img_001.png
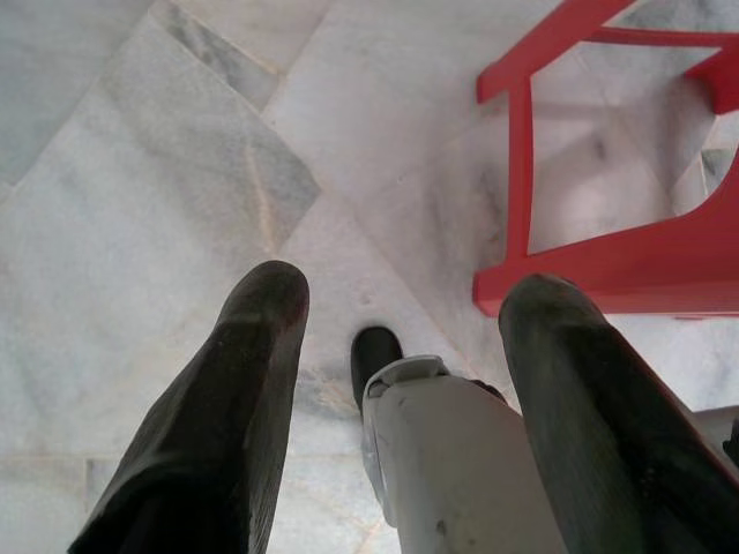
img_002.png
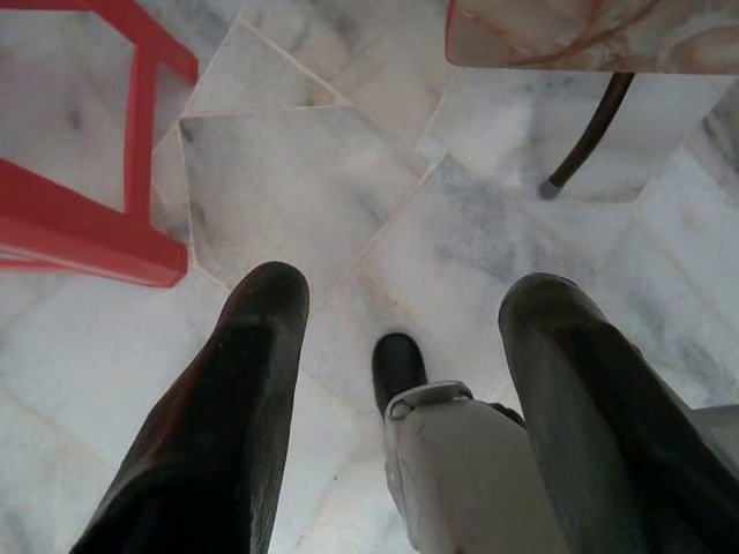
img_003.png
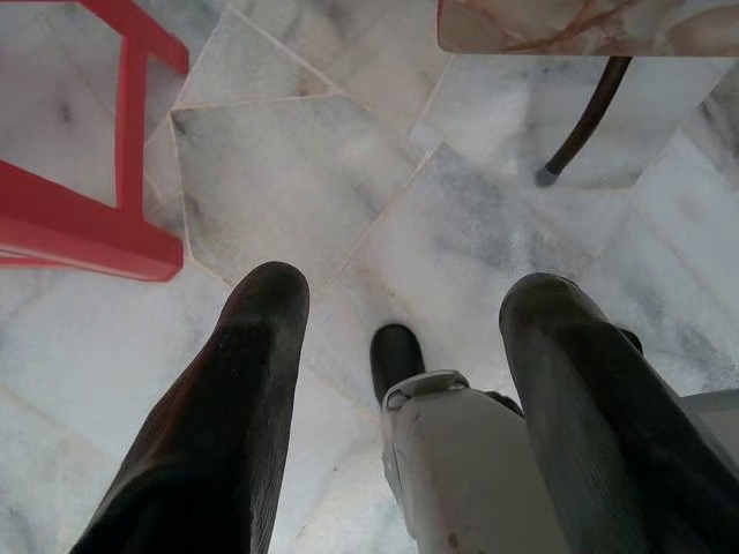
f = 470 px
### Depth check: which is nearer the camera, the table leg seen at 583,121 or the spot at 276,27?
The table leg seen at 583,121.

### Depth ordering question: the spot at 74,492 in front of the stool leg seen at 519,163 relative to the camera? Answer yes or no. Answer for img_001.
No.

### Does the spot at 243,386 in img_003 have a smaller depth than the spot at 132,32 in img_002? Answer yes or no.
Yes.

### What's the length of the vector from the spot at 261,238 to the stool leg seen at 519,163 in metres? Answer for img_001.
Roughly 0.335m.

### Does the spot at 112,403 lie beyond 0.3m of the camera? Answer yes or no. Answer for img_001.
Yes.

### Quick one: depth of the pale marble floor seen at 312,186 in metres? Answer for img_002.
Roughly 0.655m.

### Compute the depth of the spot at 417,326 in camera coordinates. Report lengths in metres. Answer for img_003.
Roughly 0.644m.

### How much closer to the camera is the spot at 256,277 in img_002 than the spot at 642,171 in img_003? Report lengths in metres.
0.554m.

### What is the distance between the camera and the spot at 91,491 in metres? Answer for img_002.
Roughly 0.632m.

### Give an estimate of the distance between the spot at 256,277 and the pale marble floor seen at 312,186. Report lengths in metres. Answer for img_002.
Roughly 0.576m.

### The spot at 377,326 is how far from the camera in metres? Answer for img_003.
Roughly 0.643m.

